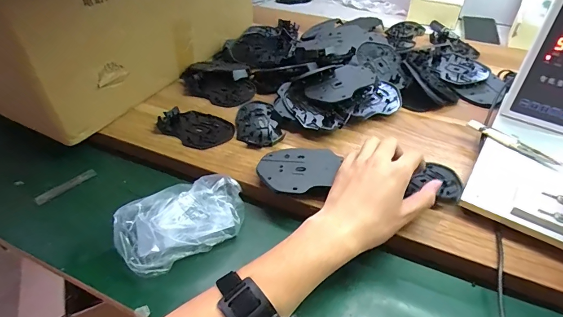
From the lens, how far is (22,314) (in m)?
0.89

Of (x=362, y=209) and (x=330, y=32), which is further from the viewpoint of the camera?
(x=330, y=32)

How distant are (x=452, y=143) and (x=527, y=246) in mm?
186

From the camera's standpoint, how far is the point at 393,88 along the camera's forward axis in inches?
22.84

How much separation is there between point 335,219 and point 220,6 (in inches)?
20.99

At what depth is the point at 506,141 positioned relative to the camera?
46.3 centimetres

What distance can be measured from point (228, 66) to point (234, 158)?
9.27 inches

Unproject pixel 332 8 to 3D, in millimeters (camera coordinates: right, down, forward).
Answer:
(156, -458, 1068)

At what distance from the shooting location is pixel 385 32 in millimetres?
812

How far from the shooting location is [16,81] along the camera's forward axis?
47.5 centimetres

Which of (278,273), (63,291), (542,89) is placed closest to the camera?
(278,273)

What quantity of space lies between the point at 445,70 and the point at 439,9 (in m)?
0.39

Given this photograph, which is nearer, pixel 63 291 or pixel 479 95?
pixel 479 95

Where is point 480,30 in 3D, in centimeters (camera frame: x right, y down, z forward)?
(51.4, -33.2, 90.5)

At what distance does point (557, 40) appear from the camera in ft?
1.44

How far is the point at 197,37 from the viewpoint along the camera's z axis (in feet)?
2.15

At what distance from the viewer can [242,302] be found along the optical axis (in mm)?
293

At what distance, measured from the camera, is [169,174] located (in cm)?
49.9

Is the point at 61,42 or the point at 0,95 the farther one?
the point at 61,42

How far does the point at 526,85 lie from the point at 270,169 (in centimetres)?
37.3

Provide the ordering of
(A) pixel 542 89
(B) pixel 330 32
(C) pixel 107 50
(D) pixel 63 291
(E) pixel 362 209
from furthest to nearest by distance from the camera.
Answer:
1. (D) pixel 63 291
2. (B) pixel 330 32
3. (C) pixel 107 50
4. (A) pixel 542 89
5. (E) pixel 362 209

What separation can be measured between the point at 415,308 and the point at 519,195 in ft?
0.58

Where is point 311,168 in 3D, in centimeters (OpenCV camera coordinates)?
(3.7, 1.3, 43.3)
